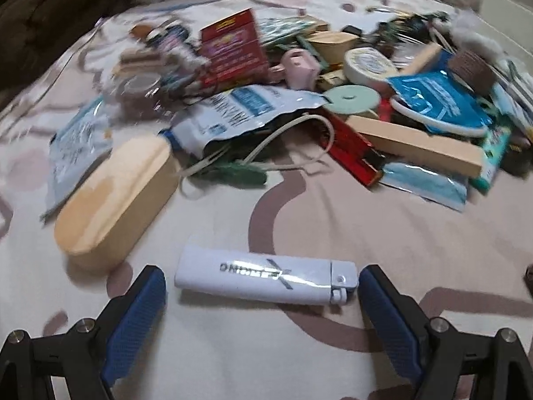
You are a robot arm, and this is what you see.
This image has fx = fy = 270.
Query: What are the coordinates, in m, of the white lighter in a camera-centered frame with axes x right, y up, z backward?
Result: (-0.011, -0.032, -0.106)
